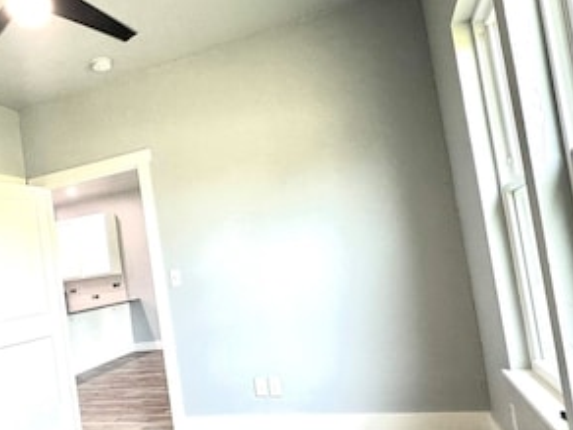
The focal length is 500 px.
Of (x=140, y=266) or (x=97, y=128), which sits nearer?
(x=97, y=128)

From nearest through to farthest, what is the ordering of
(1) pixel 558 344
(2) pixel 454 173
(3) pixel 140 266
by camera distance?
(1) pixel 558 344 < (2) pixel 454 173 < (3) pixel 140 266

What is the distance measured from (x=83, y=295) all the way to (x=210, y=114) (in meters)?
4.73

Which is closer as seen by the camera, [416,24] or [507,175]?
[507,175]

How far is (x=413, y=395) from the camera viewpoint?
323cm

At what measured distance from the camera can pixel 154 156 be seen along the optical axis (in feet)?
11.7

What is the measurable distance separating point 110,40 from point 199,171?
1.03 meters

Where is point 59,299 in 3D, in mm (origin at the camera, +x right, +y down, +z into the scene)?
(-1824, 674, 3691)

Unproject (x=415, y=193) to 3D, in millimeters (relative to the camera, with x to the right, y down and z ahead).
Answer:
(711, -116, 3269)

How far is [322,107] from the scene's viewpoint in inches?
134

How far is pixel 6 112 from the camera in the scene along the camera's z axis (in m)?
3.68

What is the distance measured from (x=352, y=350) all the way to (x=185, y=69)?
2.21m

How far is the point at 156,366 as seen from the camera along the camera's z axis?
242 inches

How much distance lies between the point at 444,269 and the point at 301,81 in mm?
1467

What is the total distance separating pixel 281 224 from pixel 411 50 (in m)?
1.29

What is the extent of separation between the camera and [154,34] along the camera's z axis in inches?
123

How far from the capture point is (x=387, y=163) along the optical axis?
3311 mm

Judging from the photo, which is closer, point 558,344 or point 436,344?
point 558,344

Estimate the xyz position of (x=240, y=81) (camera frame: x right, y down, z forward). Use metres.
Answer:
(-0.36, -0.90, 3.50)

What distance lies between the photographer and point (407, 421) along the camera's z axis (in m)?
3.21

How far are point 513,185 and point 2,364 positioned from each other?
3090 millimetres

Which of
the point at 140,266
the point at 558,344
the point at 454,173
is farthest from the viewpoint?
the point at 140,266

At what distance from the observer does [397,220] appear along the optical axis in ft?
10.8
